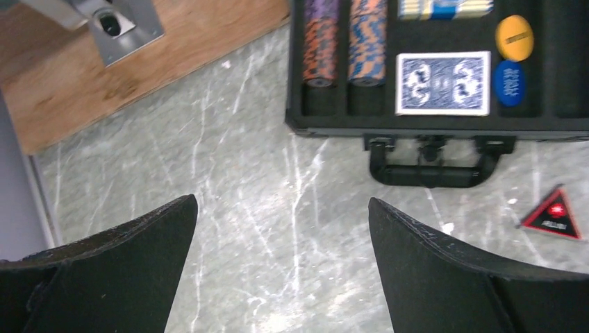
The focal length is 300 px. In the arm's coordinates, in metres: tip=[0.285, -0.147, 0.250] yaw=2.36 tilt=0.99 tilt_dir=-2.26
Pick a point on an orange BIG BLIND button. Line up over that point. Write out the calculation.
Orange BIG BLIND button: pixel (514, 35)
Going straight down, the gripper lands at: (312, 200)
Offset right in the image ≈ 0.215 m
Offset up in the image ≈ 0.177 m
Image right, in the arm's axes = (cos(yaw), sin(yaw)) = (cos(2.36), sin(2.36)) = (-0.710, 0.704)
Image up, in the arm's axes = (-sin(yaw), cos(yaw)) = (-0.704, -0.710)
Move = offset right × image right + offset up × image up = 0.215 × (-0.710, 0.704) + 0.177 × (-0.704, -0.710) = (-0.277, 0.026) m
Target = tip + move = (0.285, -0.147) + (-0.277, 0.026) = (0.008, -0.121) m
Distance to move = √((-0.277)² + 0.026²) = 0.278 m
Lined up before moving (within 0.02 m)? 0.278 ≥ 0.02, so no
